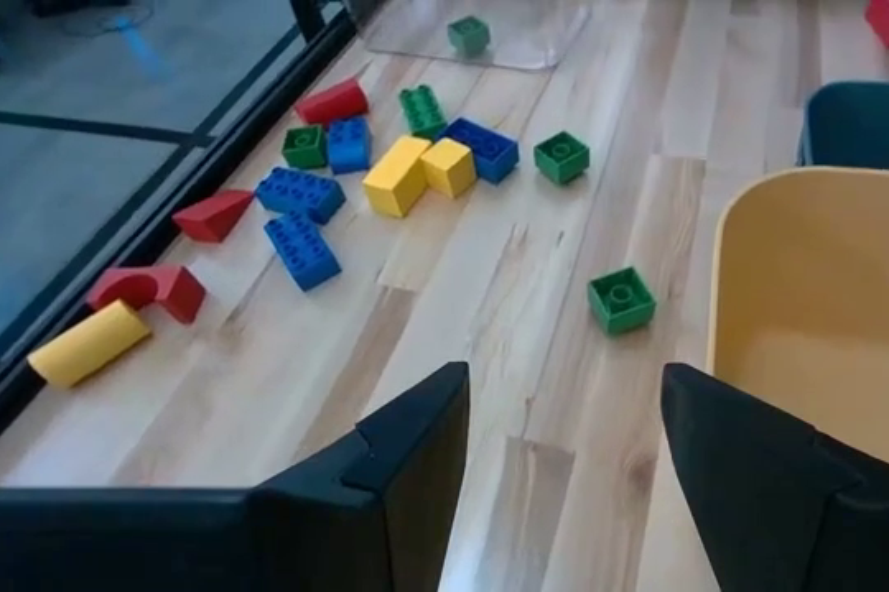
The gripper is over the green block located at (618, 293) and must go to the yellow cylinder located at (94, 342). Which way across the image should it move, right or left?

Left.

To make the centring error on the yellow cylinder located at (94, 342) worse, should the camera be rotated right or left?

Right.

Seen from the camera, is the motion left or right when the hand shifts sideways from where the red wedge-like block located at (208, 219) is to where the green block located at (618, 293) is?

Right.

